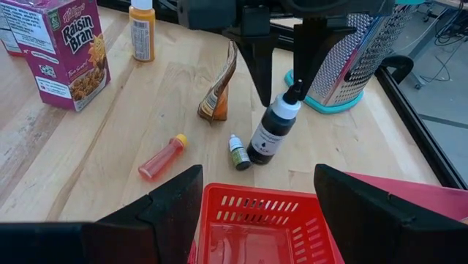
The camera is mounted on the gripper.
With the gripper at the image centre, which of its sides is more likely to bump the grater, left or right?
Right.

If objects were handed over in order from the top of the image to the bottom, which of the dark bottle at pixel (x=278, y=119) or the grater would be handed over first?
The grater.

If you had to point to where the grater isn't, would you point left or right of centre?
Left.

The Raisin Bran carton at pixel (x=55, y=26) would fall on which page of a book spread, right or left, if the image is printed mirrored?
Right.

